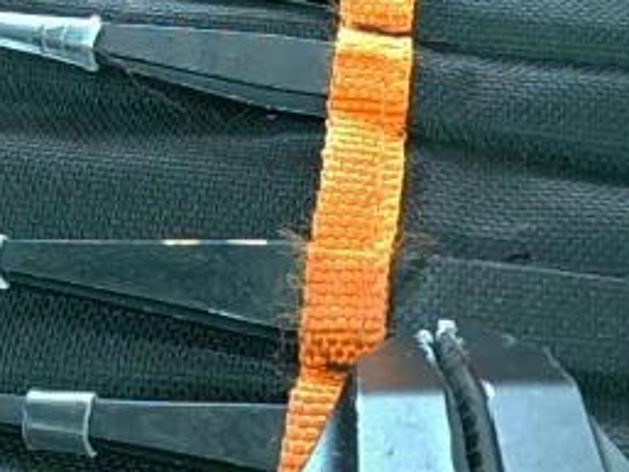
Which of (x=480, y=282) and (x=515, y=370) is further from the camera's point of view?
(x=480, y=282)

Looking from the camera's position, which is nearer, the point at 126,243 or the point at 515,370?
the point at 515,370

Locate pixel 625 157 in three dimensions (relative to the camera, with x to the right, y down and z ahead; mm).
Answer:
(42, -11, 130)

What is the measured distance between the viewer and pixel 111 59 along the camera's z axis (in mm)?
138

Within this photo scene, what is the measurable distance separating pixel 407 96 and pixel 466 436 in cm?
7.1

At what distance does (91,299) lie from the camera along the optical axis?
0.120 metres

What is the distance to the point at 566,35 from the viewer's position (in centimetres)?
14.0

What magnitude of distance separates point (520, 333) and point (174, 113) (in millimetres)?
57

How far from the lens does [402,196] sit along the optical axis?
126 mm

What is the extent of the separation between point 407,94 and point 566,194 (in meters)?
0.026

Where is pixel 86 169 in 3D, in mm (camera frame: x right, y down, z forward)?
(-30, -9, 130)

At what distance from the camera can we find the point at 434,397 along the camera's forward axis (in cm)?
7.4

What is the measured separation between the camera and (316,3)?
0.147 m

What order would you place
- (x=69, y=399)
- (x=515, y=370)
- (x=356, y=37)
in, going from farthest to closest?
(x=356, y=37)
(x=69, y=399)
(x=515, y=370)

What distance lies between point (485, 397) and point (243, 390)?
46 millimetres

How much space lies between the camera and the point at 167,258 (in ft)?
0.393

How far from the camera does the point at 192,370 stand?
0.116 m

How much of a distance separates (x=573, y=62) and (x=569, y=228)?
0.091ft

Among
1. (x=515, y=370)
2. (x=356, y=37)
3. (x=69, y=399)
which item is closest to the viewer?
(x=515, y=370)

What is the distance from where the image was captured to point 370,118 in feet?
0.430

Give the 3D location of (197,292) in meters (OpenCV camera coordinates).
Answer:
(-0.014, 0.007, 0.117)
